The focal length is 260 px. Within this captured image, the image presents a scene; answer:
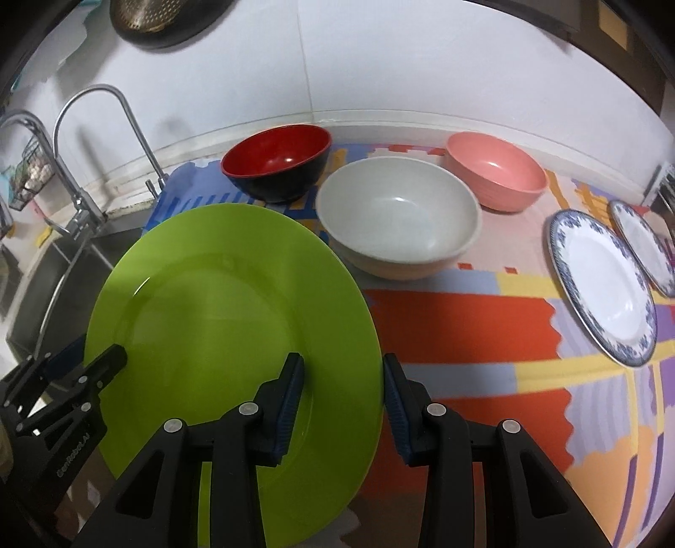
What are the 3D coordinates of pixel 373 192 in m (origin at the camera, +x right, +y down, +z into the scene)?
(0.029, -0.087, 0.221)

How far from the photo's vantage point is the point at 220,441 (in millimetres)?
57

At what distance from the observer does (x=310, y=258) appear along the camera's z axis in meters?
0.12

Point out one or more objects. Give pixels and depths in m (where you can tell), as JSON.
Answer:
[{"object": "pink bowl", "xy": [496, 175], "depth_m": 0.253}, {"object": "red-and-black bowl", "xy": [276, 167]}, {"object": "white bowl", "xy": [399, 215], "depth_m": 0.230}, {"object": "large green plate", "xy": [228, 321], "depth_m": 0.134}]

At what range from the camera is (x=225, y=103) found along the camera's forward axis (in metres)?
0.27

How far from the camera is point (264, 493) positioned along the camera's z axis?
0.274ft

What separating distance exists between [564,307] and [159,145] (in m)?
0.59

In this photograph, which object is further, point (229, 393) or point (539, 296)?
point (539, 296)

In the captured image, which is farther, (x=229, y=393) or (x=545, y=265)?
(x=545, y=265)

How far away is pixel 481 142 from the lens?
246 millimetres

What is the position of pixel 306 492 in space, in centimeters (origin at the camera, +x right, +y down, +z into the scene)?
(-1.4, 8.1, 8.0)

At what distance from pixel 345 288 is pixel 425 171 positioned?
0.509ft

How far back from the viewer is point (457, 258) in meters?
0.16

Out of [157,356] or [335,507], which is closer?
[335,507]

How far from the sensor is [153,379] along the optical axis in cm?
12.5

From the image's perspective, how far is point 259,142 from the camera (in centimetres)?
25.6

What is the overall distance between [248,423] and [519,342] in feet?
0.62

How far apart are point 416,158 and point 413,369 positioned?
254 mm
